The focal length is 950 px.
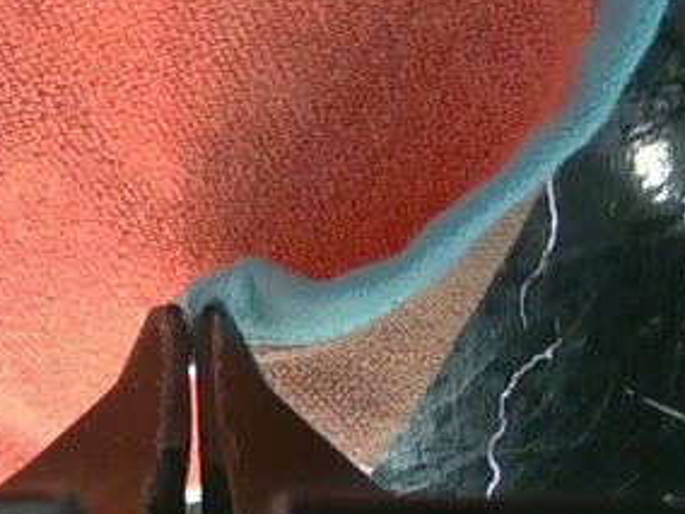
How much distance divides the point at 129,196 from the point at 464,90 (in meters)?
0.054

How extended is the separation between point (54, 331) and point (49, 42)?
2.36 inches

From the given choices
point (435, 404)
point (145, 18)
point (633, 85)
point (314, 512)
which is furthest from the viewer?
point (435, 404)

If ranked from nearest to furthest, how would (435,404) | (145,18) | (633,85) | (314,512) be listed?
(314,512), (145,18), (633,85), (435,404)

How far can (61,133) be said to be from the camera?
13.8 cm

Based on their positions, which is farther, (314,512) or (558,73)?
(558,73)

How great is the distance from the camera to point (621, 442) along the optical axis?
219mm

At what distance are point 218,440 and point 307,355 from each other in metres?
0.081

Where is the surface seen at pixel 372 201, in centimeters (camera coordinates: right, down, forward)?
(0.4, -0.9, 15.1)

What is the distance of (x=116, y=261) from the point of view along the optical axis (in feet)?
0.515

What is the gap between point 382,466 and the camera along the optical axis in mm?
215

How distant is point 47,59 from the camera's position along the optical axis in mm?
130

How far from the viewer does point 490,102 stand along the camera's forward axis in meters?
0.141

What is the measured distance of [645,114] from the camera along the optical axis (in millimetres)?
156

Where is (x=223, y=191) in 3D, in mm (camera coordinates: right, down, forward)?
(-19, -10, 148)

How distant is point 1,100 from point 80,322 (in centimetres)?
4.8

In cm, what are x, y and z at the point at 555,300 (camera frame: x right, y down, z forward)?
(3.9, 0.8, 18.4)

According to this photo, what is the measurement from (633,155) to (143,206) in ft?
0.263

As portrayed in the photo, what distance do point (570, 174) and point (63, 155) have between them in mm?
83

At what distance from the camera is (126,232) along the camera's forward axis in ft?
0.499

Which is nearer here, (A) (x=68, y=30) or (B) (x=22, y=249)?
(A) (x=68, y=30)

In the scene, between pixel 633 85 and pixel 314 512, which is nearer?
pixel 314 512

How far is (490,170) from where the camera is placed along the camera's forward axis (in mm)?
149
